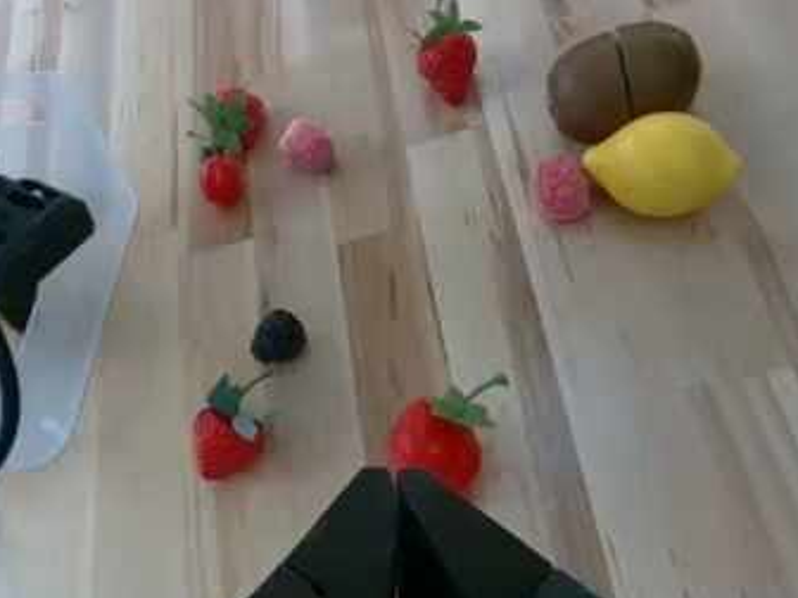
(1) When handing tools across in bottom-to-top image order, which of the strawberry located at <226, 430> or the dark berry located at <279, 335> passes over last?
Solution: the dark berry
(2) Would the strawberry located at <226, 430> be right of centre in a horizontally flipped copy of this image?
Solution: yes
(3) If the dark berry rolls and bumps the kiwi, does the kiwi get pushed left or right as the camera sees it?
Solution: right
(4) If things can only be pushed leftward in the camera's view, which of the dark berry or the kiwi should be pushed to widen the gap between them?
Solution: the dark berry
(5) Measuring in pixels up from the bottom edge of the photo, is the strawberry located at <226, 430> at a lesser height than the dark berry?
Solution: yes
